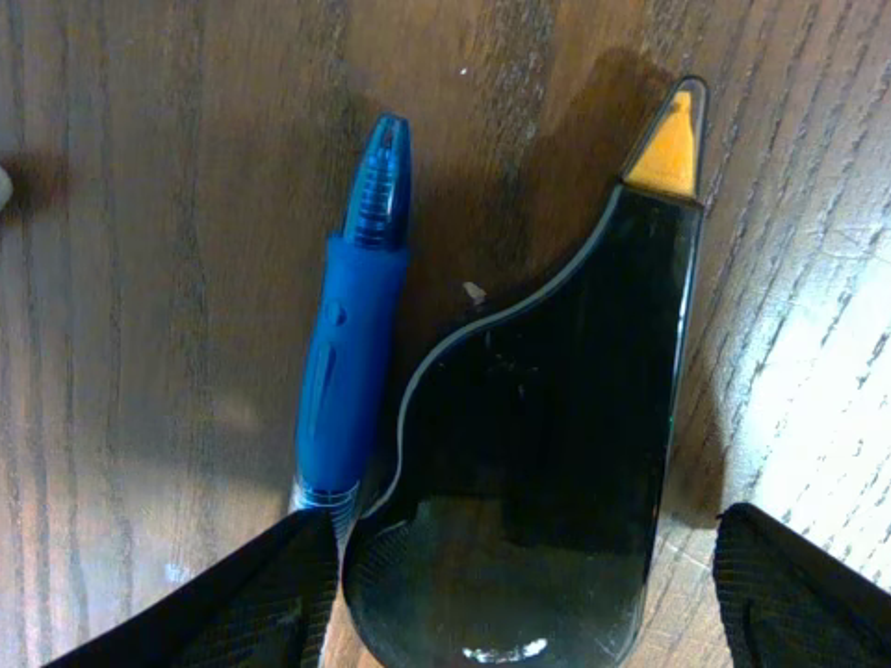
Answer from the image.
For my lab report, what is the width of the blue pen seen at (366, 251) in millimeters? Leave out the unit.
11

